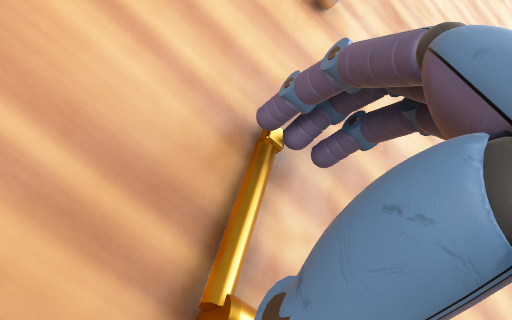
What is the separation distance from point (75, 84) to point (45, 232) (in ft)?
0.20

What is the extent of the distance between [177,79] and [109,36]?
35mm

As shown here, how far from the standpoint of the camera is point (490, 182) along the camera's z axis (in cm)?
8.0

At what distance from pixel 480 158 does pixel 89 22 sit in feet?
0.56

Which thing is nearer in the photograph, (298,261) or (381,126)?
(381,126)

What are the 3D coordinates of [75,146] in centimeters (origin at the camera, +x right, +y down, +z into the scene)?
(-6.8, -0.5, 17.7)

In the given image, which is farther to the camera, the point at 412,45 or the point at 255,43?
the point at 255,43

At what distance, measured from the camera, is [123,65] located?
202mm

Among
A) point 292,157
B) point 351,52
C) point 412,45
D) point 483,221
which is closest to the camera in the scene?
point 483,221

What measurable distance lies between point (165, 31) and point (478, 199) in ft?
0.59

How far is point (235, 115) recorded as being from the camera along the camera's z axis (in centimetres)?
23.3

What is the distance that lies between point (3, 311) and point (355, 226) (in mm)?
116

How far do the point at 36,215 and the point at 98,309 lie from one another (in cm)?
3.9

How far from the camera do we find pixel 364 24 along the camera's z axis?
0.34 m

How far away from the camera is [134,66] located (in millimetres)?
206

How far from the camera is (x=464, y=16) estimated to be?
478 mm

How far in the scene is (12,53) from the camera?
0.17m

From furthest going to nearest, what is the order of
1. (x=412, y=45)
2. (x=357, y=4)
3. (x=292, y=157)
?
1. (x=357, y=4)
2. (x=292, y=157)
3. (x=412, y=45)

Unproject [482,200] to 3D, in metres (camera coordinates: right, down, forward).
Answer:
(0.038, 0.007, 0.079)

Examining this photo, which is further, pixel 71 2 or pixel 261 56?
pixel 261 56

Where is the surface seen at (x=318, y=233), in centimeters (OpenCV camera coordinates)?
(3.2, 3.8, 24.2)

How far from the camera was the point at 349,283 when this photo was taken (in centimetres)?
9.1

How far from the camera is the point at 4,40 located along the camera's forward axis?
0.570ft
